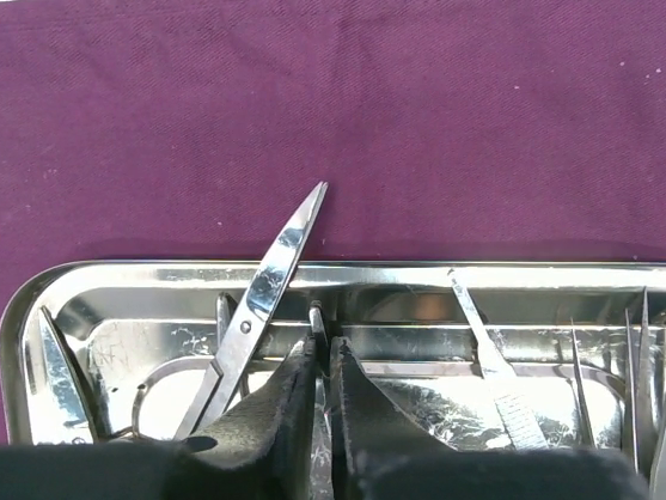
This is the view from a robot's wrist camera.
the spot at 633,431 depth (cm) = 13.0
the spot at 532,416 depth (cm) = 13.0
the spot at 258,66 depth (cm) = 13.5
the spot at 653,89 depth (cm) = 12.3
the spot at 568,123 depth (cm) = 12.7
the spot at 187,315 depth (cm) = 14.3
